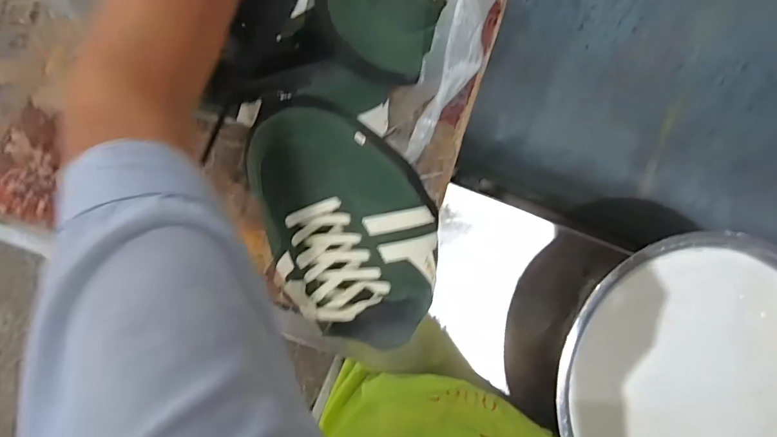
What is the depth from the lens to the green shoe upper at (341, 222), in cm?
39.4
